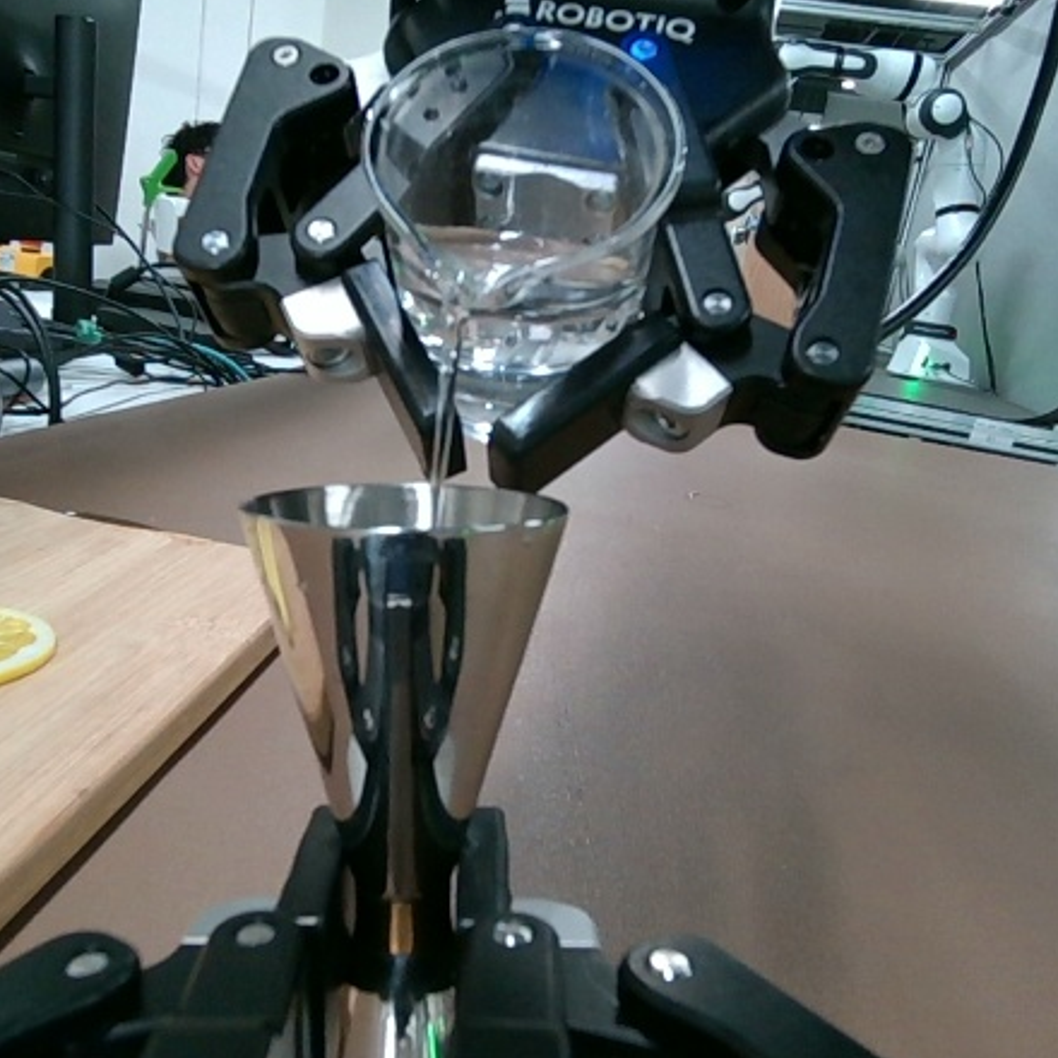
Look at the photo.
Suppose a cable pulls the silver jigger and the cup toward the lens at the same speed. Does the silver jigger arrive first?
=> yes
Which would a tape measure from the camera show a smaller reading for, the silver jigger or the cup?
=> the silver jigger
